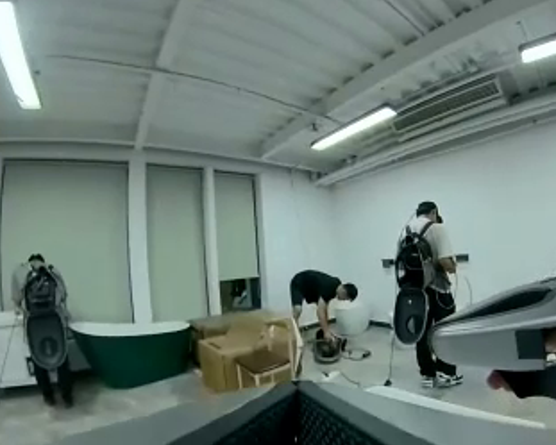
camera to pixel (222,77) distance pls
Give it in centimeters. 244 centimeters
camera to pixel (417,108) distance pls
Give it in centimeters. 273 centimeters
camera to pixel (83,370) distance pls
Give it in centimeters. 251 centimeters
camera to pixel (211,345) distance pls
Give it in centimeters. 232 centimeters
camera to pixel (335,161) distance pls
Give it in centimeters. 450 centimeters
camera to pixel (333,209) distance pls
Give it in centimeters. 483 centimeters
